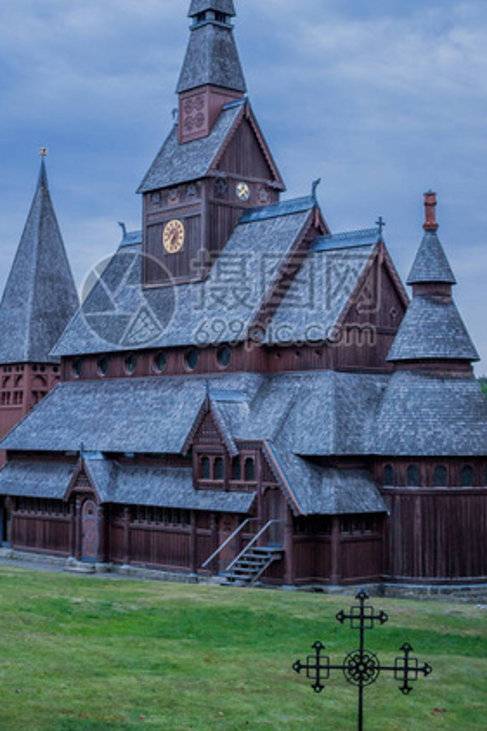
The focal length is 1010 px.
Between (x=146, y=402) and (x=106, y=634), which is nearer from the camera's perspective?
(x=106, y=634)

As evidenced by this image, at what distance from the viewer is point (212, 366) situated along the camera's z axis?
42.3 m

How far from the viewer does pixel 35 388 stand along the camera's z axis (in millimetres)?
54738

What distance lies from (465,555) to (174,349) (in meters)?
15.5

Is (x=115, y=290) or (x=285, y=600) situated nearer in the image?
(x=285, y=600)

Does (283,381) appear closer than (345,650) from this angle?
No

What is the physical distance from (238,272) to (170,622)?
21177 mm

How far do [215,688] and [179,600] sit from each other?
35.1 feet

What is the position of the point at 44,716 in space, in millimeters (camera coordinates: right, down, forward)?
(-2968, 5210, 15304)

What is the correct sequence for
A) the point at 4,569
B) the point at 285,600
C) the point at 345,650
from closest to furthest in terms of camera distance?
the point at 345,650 → the point at 285,600 → the point at 4,569

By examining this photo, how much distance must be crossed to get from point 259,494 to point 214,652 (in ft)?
48.0

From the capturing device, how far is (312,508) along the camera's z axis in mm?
34362

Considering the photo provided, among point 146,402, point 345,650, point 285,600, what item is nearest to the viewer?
point 345,650

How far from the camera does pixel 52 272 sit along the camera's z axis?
2259 inches

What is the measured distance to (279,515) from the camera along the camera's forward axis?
35469 millimetres

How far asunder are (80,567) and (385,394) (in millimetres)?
15178

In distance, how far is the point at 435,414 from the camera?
3604cm

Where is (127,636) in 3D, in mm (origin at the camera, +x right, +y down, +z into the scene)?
(-2584, 6013, 22769)

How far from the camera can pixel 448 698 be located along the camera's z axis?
61.1 ft

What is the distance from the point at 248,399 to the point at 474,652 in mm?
17513

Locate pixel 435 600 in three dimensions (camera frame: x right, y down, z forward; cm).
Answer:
(662, 806, 3532)

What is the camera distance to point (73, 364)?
51211mm

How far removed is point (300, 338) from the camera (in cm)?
3924
